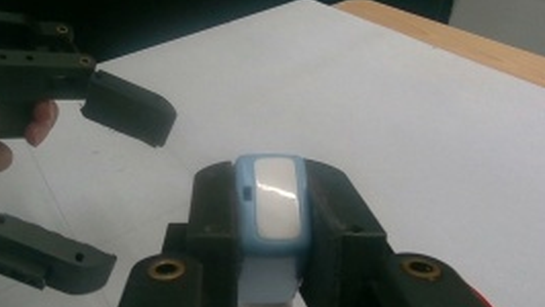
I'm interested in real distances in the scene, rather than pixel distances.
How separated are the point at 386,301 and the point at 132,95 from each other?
15.0 cm

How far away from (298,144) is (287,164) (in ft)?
0.817

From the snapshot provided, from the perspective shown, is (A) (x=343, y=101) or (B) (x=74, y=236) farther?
(A) (x=343, y=101)

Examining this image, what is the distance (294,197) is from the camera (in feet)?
0.304

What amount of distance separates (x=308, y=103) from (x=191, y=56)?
0.491ft

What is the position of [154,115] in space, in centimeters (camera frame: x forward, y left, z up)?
(19.2, 5.2, 1.7)

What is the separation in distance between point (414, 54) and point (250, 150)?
219 millimetres

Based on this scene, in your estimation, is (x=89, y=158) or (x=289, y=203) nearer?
(x=289, y=203)

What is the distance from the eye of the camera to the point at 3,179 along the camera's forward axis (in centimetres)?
31.5

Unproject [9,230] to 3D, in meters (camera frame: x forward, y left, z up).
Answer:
(0.127, 0.080, -0.023)

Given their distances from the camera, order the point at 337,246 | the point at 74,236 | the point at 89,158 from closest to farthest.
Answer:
1. the point at 337,246
2. the point at 74,236
3. the point at 89,158

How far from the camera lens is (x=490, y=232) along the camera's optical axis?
0.897 ft

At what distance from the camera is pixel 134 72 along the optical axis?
0.442 m

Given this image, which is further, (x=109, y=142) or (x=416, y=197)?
(x=109, y=142)

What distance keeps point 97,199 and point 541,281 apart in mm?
271

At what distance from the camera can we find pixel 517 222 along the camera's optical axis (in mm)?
280

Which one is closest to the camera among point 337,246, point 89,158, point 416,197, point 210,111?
point 337,246

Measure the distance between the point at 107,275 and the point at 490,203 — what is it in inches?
9.64

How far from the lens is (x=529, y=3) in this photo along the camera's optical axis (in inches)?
59.58

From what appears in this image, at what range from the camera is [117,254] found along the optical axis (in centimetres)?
25.9

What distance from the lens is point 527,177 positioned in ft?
1.026

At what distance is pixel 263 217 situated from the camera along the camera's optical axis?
0.089 m

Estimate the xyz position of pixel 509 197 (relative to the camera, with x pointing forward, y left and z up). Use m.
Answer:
(0.297, -0.149, -0.029)
